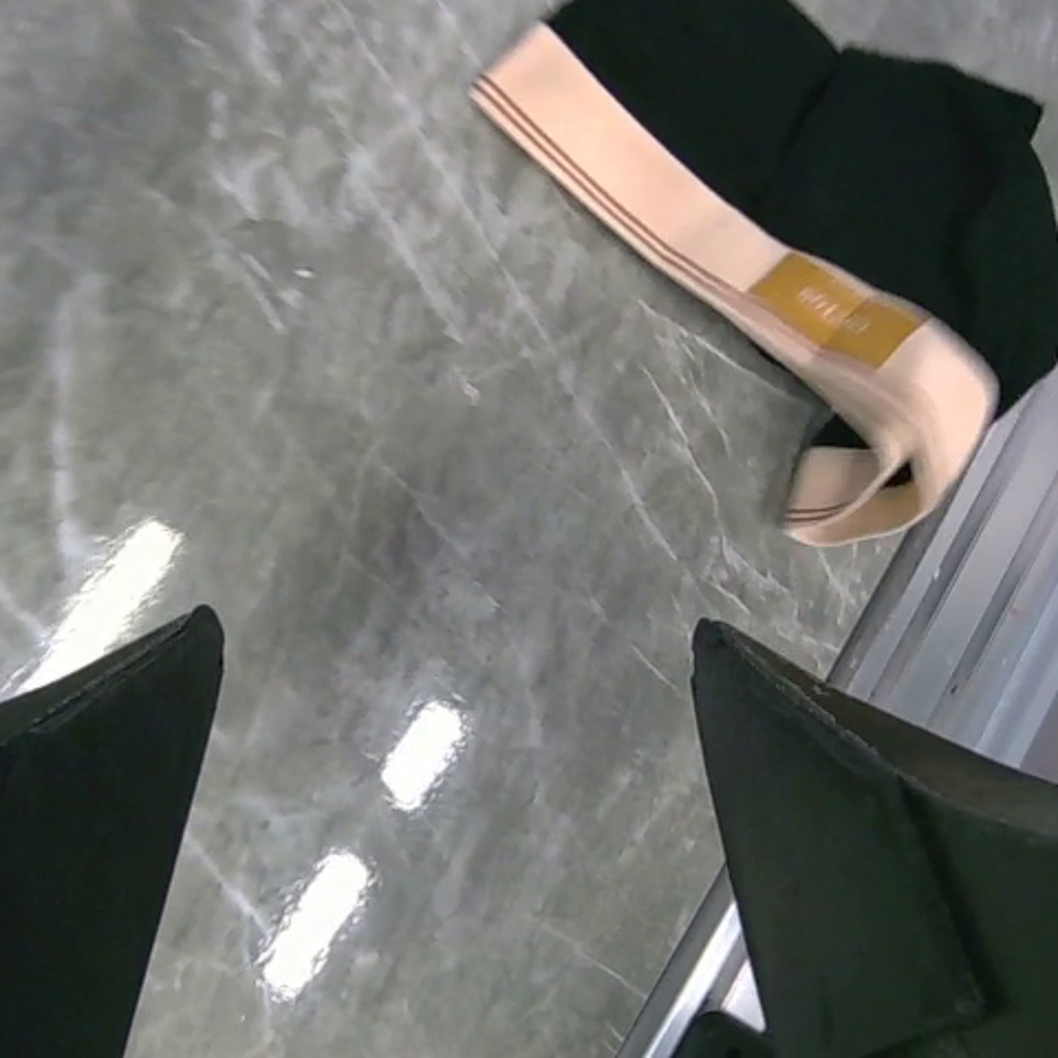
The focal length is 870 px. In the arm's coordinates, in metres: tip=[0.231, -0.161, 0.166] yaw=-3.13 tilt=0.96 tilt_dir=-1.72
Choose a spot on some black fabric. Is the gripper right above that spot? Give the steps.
Black fabric: pixel (895, 170)
Where the gripper would land: (374, 612)
Error right in the image ≈ 0.176 m
Error up in the image ≈ 0.157 m
Image right, in the arm's axes = (cos(yaw), sin(yaw)) = (cos(-3.13), sin(-3.13)) = (-1.000, -0.012)
Image up, in the arm's axes = (-sin(yaw), cos(yaw)) = (0.012, -1.000)
Move = error right * image right + error up * image up = 0.176 * (-1.000, -0.012) + 0.157 * (0.012, -1.000) = (-0.174, -0.159) m
New position = tip + move = (0.231, -0.161) + (-0.174, -0.159) = (0.057, -0.320) m
Distance to move = sqrt((-0.174)^2 + (-0.159)^2) = 0.236 m
Lined up (within 0.02 m)? 0.236 >= 0.02, so no
